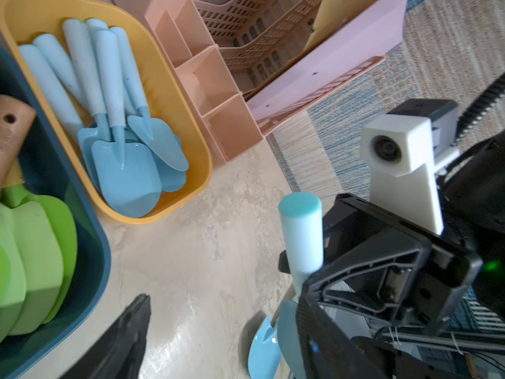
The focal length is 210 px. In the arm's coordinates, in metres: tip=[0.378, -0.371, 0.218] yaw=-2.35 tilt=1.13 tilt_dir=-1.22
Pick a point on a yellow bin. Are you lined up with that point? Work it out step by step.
Yellow bin: at (27, 19)
Where the gripper would land if lowered vertically: (106, 304)
Offset right in the picture ≈ -0.145 m
Offset up in the picture ≈ 0.232 m
Picture right, in the arm's axes = (cos(yaw), sin(yaw)) = (cos(-2.35), sin(-2.35)) = (-0.703, -0.711)
Picture up, in the arm's axes = (-sin(yaw), cos(yaw)) = (0.711, -0.703)
Move = offset right × picture right + offset up × picture up = -0.145 × (-0.703, -0.711) + 0.232 × (0.711, -0.703) = (0.267, -0.060) m
Target = tip + move = (0.378, -0.371) + (0.267, -0.060) = (0.645, -0.431) m
Distance to move = √(0.267² + (-0.060)²) = 0.274 m
Lined up (within 0.02 m)? 0.274 ≥ 0.02, so no
